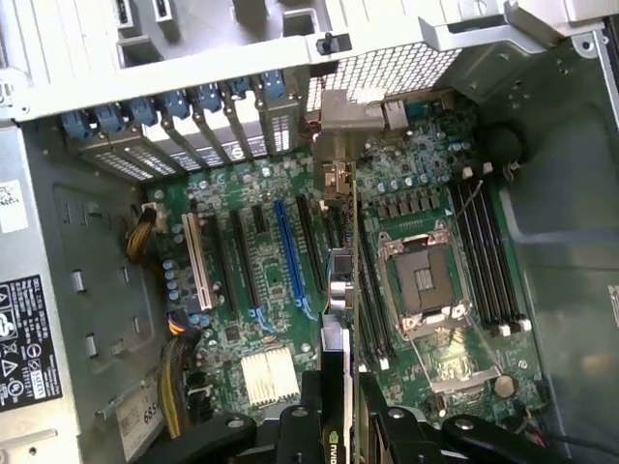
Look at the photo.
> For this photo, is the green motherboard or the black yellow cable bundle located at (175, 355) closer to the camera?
black yellow cable bundle
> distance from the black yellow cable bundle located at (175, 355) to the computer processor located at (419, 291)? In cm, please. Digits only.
22
